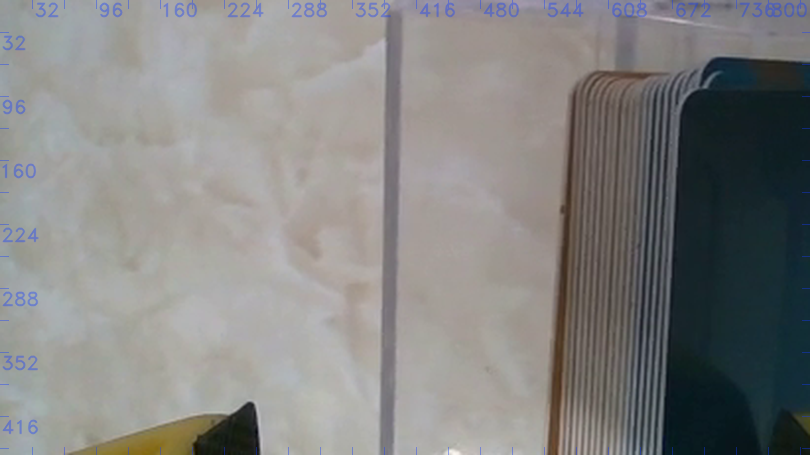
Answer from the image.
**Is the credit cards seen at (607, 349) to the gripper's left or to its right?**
right

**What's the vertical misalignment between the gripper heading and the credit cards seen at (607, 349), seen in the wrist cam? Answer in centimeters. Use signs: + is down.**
-0.8

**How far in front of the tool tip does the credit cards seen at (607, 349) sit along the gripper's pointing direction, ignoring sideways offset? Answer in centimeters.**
0.9

